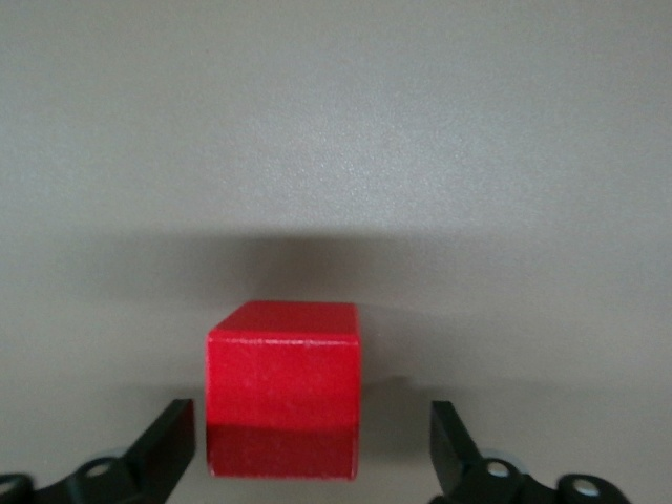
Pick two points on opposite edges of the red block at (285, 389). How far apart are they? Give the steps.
Real size ≈ 4.6 cm
Endpoints: (206, 388), (359, 391)
Size in pixels = sqrt((359 - 206)^2 + (391 - 388)^2) = 153 px
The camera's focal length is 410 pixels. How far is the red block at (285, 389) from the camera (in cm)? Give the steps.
Distance from the camera = focal length * real size / size in pixels = 410 * 4.6 / 153 = 12.3 cm
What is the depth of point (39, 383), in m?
0.17
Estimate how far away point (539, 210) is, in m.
0.16
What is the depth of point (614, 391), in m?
0.17
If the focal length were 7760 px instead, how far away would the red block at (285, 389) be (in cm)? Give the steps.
Distance from the camera = focal length * real size / size in pixels = 7760 * 4.6 / 153 = 233.3 cm
